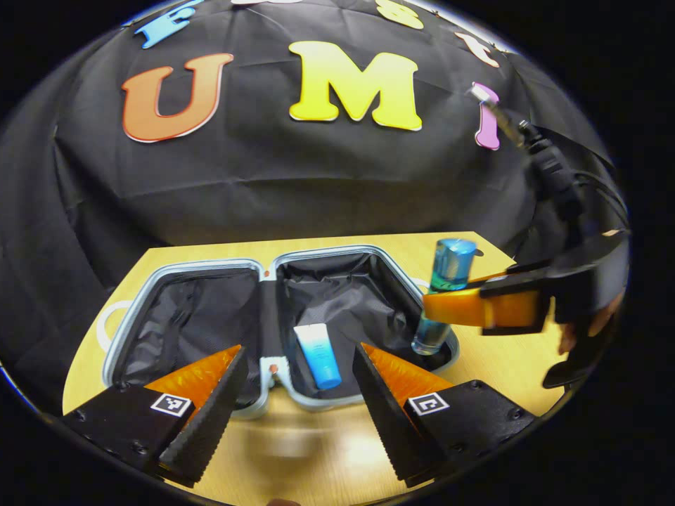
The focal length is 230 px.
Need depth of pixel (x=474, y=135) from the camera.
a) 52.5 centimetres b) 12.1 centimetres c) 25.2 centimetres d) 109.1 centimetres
a
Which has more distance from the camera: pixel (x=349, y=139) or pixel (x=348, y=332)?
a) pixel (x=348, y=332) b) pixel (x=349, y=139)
b
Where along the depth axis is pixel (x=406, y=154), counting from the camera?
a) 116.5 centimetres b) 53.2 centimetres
b
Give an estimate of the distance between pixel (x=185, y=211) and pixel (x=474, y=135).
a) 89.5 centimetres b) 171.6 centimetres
a
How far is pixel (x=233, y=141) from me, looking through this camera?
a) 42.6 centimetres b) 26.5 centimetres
a
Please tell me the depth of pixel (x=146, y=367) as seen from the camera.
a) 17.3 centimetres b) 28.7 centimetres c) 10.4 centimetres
a
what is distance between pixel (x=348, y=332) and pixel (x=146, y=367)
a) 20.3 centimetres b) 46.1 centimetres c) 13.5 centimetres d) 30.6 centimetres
d
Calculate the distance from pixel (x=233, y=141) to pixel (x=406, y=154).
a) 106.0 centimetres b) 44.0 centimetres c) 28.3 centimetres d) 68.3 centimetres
b
